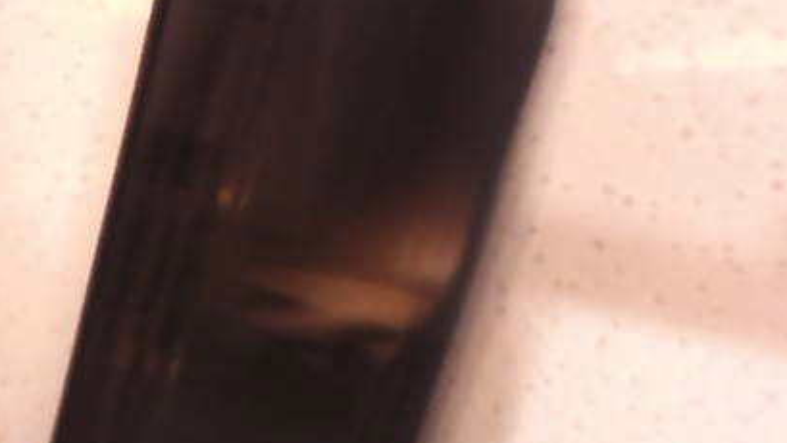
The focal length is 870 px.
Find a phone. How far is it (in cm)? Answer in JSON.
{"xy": [351, 16], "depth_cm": 13.0}
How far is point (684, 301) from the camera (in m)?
0.13
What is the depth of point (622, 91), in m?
0.13
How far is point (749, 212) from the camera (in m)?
0.13
